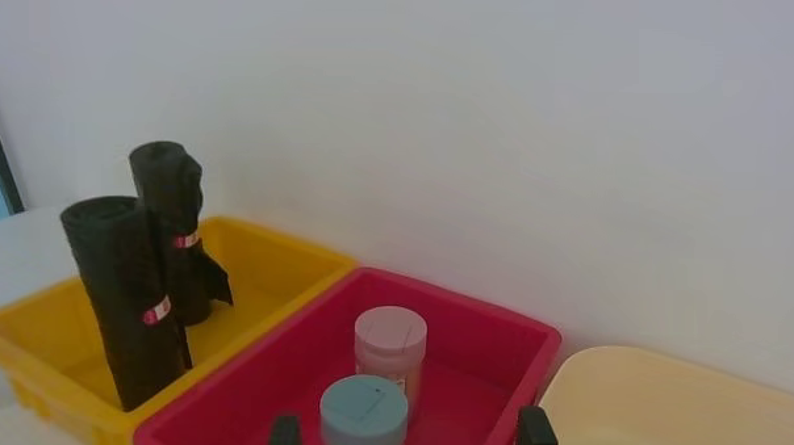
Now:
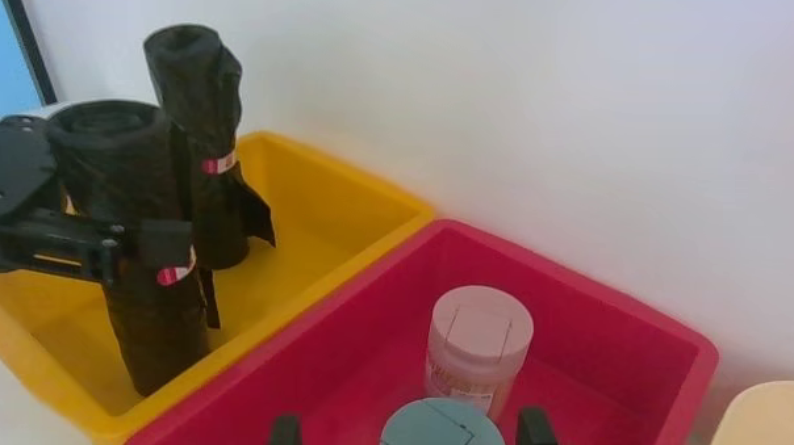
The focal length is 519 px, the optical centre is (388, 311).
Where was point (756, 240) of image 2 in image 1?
[567, 255]
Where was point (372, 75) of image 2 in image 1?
[299, 167]
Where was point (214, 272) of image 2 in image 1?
[185, 326]
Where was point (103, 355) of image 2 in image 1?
[98, 395]
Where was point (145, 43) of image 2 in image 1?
[130, 156]
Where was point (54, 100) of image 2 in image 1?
[22, 209]
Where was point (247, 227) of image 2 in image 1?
[209, 289]
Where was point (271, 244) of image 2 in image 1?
[229, 303]
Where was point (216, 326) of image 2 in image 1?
[188, 363]
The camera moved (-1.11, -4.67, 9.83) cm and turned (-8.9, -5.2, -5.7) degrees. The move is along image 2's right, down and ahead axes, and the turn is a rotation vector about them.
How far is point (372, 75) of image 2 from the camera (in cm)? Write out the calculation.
Same point in image 1: (299, 167)
Lens distortion: small
Corrected for the turn = (299, 167) rotated by (8.9, 5.2, 5.7) degrees = (363, 71)
Disparity in x = 363 - 372 = -9 px, too small to triangulate
Depth by eye ~ 34.1 cm
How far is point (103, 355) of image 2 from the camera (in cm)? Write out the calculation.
Same point in image 1: (98, 395)
Lens distortion: small
Corrected for the turn = (98, 395) rotated by (8.9, 5.2, 5.7) degrees = (157, 287)
Disparity in y = 287 - 355 = -68 px
Pixels from centre = 287 - 311 = -24 px
Depth = (focal length * move down - pixels from centre * move ahead) / disparity = (519 * (-4.67) - (-24) * 9.83) / (-68) = (-2423.73 - (-235.92)) / (-68) = -2187.81 / (-68) = 32.2 cm
